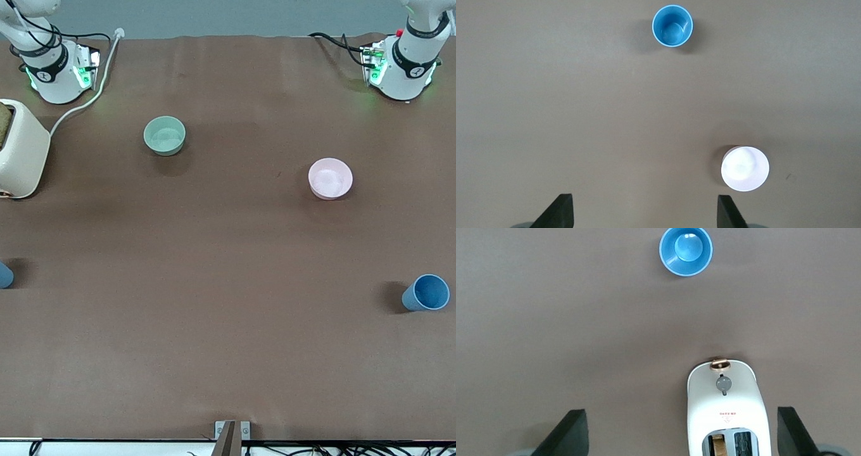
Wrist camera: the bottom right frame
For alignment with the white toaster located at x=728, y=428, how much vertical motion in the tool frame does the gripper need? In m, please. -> 0.186 m down
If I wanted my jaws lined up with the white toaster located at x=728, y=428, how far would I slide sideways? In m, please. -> 0.053 m to the right
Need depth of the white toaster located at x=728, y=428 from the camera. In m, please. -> 0.504 m
